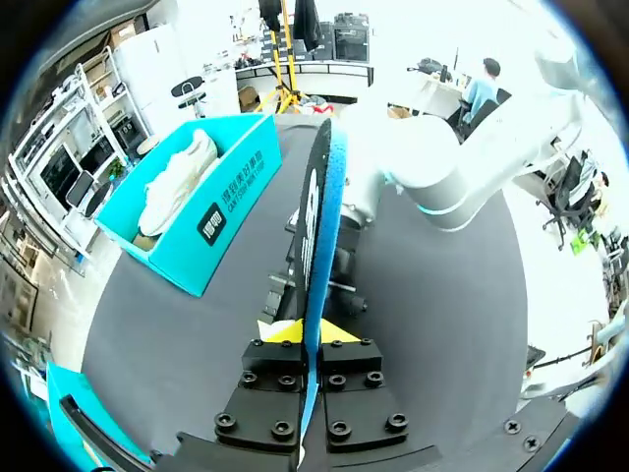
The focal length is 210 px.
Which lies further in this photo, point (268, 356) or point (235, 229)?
point (235, 229)

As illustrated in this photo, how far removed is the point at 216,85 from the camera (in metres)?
1.816

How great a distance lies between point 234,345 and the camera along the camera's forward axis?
273 mm

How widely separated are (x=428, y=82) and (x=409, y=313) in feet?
7.814

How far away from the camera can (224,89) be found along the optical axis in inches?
73.77

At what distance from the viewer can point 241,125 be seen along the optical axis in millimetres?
419

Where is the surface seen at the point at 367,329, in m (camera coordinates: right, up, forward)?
(0.080, -0.131, 0.280)

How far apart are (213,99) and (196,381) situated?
2.910m

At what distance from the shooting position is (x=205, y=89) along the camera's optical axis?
1876 mm

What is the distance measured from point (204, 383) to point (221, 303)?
14.2cm

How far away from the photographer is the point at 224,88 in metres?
1.849

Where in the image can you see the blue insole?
(318, 215)

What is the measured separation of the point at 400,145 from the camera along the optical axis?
0.217 m

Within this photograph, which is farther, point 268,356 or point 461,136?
point 461,136

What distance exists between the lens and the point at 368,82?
6.439 ft

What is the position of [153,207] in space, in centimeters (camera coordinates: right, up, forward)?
(-34.4, 7.2, 34.9)

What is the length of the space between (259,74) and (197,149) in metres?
2.912

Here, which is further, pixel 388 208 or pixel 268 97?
pixel 268 97
